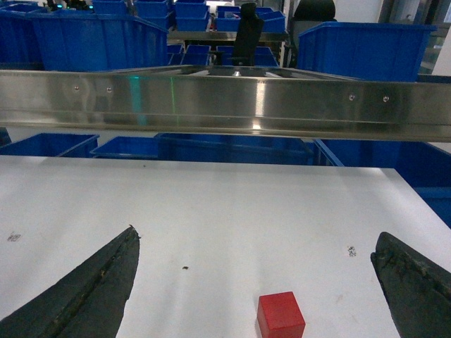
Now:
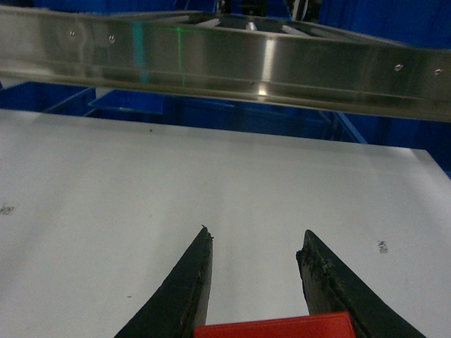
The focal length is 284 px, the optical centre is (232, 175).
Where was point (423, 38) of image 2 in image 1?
[387, 75]
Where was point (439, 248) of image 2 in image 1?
hidden
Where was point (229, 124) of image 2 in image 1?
[219, 160]
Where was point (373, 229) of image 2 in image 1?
[344, 237]
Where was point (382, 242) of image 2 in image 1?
[352, 247]
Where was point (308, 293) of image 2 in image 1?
on the gripper
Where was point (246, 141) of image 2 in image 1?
[229, 170]
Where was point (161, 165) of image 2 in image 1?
[152, 193]
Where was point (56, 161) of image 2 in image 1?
[59, 195]
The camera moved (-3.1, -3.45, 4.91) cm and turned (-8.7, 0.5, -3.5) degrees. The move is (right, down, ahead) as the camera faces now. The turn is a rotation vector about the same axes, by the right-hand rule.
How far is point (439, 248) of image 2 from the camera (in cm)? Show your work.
In image 1: hidden, so can't triangulate
Depth ≈ 35.2 cm
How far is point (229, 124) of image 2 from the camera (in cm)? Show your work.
In image 1: (219, 160)
Lens distortion: small
Corrected for the turn = (219, 160) rotated by (8.7, -0.5, 3.5) degrees = (219, 115)
Shift in x = 219 - 229 = -10 px
Pixels from centre = 219 - 232 = -13 px
Depth = (focal length * move right - pixels from centre * move ahead) / shift = (284 * (-3.1) - (-13) * 4.91) / (-10) = (-880.4 - (-63.83)) / (-10) = -816.57 / (-10) = 81.7 cm
